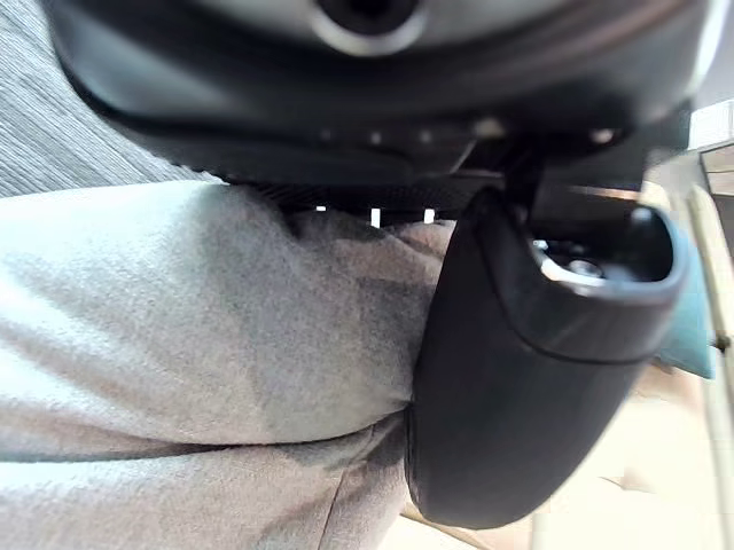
I'd like to know the distance between point (x=670, y=414) and the grey cloth at (x=171, y=344). [meters] 1.044 metres
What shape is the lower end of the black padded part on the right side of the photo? Rounded, like a blunt fingertip
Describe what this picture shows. Black gripper parts are seen up close against wrinkled grey fabric, with a grey streaked surface at the upper left and a bright, blurry background at the right.
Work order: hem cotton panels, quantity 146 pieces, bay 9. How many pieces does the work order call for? The work order calls for 146 pieces.
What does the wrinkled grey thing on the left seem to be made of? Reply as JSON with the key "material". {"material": "fabric"}
